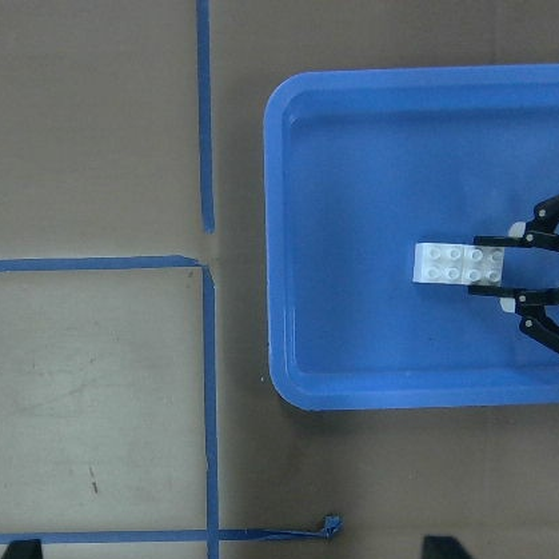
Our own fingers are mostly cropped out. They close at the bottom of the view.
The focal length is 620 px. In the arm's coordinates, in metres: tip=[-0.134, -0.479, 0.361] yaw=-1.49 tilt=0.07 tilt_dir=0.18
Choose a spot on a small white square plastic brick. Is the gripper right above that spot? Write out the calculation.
Small white square plastic brick: at (443, 263)
Going straight down, the gripper lands at: (209, 370)
Gap right in the image ≈ 0.190 m
Gap up in the image ≈ 0.085 m
Image right, in the arm's axes = (cos(yaw), sin(yaw)) = (cos(-1.49), sin(-1.49)) = (0.081, -0.997)
Image up, in the arm's axes = (-sin(yaw), cos(yaw)) = (0.997, 0.081)
Move = gap right * image right + gap up * image up = 0.190 * (0.081, -0.997) + 0.085 * (0.997, 0.081) = (0.100, -0.183) m
Goal = tip + move = (-0.134, -0.479) + (0.100, -0.183) = (-0.034, -0.662) m
Distance to move = sqrt(0.100^2 + (-0.183)^2) = 0.209 m
Lined up (within 0.02 m)? 0.209 >= 0.02, so no
